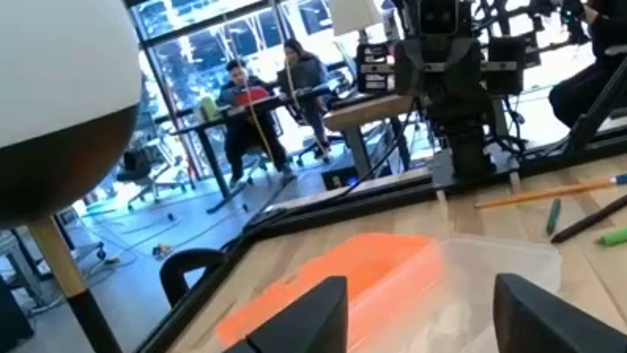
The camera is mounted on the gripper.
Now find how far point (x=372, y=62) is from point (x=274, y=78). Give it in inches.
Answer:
About 146.0 inches
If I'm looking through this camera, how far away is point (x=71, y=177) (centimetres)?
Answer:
About 31.2 centimetres
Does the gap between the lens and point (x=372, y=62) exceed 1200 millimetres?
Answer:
Nope
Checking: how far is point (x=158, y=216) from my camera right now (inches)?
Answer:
About 176.7 inches
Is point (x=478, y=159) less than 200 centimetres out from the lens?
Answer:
Yep
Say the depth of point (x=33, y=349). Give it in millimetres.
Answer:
About 3002 millimetres
